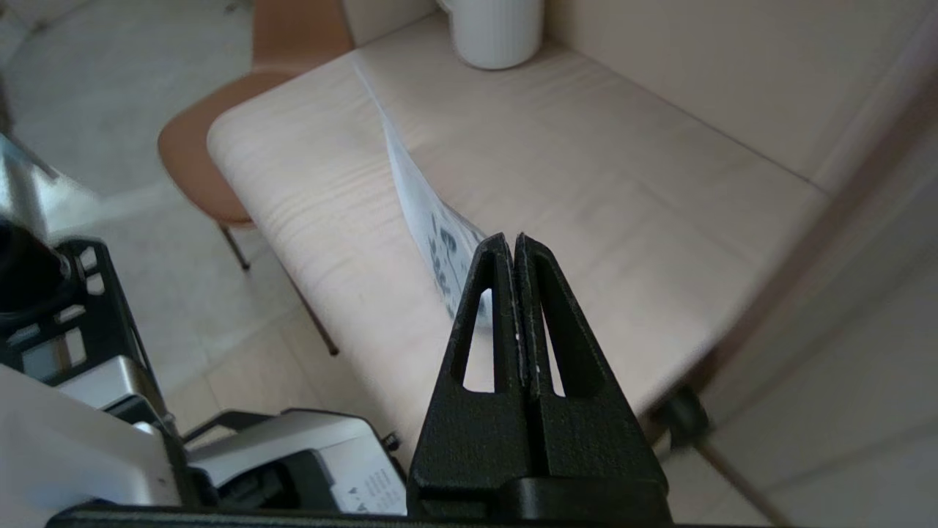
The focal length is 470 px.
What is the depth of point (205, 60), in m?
2.030
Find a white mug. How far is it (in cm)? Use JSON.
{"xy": [496, 26], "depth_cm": 45.0}
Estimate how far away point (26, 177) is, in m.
1.647
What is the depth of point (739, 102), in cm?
38.2
